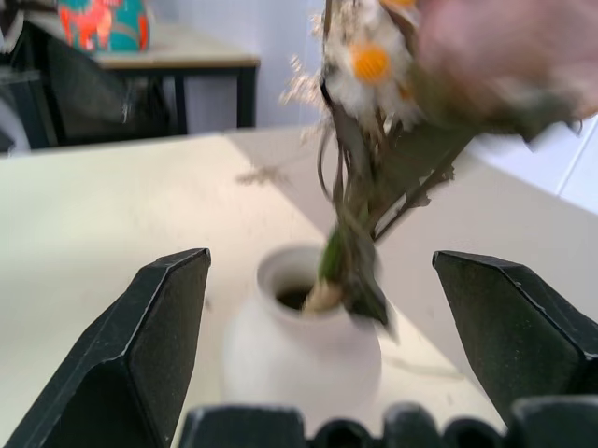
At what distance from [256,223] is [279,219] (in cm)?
3.0

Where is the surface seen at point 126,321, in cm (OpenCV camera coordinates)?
(-2.9, 1.7, 6.3)

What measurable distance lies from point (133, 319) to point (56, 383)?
0.046 feet

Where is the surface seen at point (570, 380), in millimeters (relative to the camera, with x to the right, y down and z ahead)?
(46, 26, 61)

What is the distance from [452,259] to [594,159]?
0.565 meters

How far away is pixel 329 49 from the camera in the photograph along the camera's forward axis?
107mm

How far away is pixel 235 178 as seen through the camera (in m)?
0.535

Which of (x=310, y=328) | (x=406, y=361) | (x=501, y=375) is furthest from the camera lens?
(x=406, y=361)

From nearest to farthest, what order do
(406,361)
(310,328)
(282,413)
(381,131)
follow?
1. (282,413)
2. (381,131)
3. (310,328)
4. (406,361)

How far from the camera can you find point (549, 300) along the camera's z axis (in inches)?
2.72

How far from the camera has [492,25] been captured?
0.255ft

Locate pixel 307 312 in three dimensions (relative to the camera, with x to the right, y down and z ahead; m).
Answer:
(0.006, 0.039, 0.162)

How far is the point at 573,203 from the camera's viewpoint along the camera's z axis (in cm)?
54.3

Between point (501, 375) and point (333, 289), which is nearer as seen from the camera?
point (501, 375)

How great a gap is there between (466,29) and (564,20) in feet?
0.058

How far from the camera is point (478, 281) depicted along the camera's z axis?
0.278ft

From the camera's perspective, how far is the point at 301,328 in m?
0.149

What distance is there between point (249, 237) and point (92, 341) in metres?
0.356

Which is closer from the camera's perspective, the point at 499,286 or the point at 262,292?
the point at 499,286

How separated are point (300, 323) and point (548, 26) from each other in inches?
4.71

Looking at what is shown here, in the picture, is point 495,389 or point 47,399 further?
point 495,389

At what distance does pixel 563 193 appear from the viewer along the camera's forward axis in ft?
1.801

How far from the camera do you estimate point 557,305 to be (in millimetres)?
68
